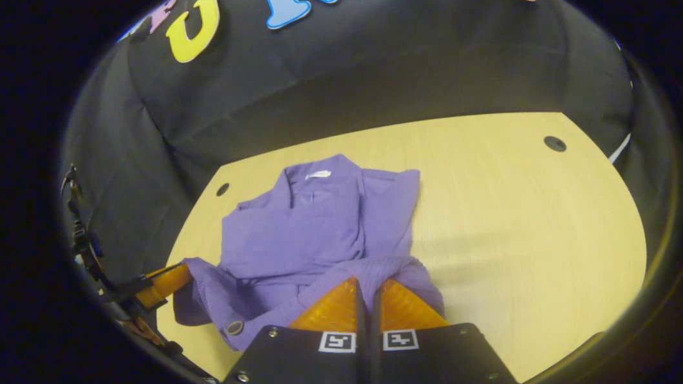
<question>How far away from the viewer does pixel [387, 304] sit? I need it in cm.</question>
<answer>It's 9.6 cm away.</answer>
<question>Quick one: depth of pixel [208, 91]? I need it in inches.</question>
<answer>Maybe 18.2 in.</answer>
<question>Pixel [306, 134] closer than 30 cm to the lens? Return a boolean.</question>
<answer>false</answer>
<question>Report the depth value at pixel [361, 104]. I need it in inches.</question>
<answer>Pixel [361, 104] sits about 17.0 in away.</answer>
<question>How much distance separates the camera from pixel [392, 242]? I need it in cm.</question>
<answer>Close to 24.7 cm.</answer>
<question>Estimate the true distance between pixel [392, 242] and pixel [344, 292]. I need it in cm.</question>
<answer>About 14.8 cm.</answer>
